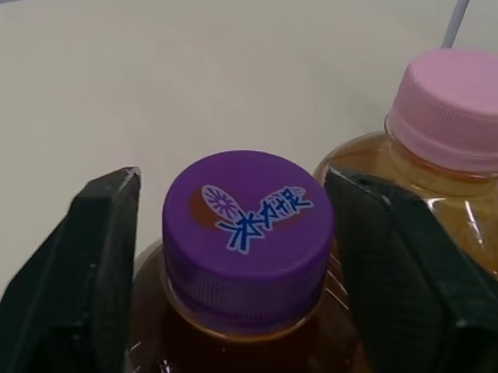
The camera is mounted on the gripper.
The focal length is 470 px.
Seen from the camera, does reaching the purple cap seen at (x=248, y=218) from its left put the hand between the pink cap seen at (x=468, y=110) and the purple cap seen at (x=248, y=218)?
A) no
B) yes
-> A
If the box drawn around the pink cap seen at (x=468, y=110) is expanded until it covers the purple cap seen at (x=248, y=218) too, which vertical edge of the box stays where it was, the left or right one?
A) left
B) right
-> B
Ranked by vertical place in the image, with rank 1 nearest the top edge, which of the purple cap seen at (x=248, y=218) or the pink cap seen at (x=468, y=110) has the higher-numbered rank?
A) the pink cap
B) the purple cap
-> B
